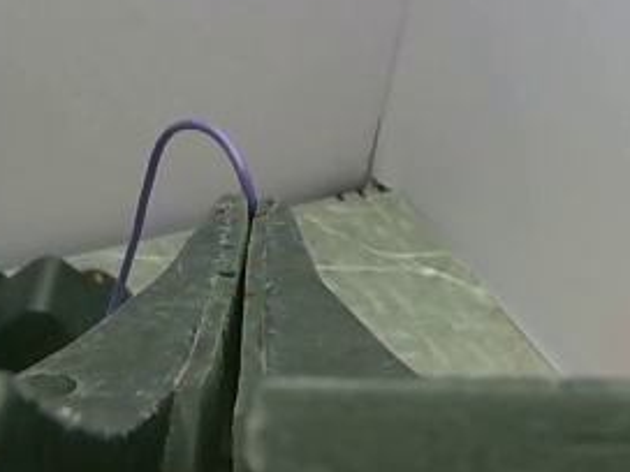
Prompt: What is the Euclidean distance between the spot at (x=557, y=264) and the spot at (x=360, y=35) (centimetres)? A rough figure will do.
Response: 32 centimetres.

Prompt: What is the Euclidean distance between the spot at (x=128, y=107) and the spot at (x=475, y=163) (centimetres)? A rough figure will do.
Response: 37 centimetres.

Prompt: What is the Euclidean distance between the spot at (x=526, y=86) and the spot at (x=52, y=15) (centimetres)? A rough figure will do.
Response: 45 centimetres.

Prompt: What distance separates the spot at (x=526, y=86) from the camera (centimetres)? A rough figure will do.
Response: 88 centimetres.

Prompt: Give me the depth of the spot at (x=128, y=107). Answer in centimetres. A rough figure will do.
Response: 90 centimetres.

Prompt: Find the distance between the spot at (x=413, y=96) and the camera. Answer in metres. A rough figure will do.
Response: 1.05 metres.

